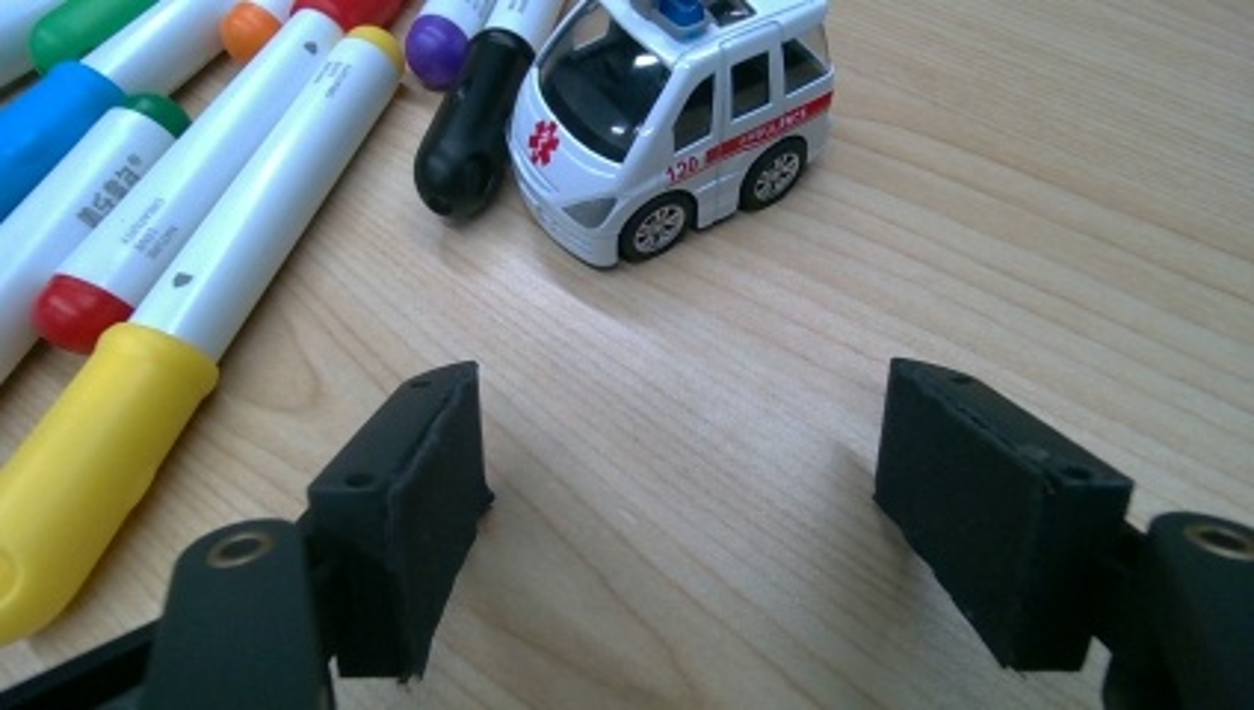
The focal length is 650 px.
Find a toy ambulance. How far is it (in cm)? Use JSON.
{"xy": [672, 113], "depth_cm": 10.6}
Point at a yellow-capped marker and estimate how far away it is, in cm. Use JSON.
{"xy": [193, 297], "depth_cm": 10.8}
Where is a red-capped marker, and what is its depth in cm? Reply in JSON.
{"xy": [161, 190], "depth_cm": 12.1}
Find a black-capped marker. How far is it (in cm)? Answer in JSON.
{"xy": [471, 125], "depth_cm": 12.9}
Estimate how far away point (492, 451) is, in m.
0.111
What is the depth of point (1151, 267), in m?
0.130
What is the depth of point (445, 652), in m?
0.094
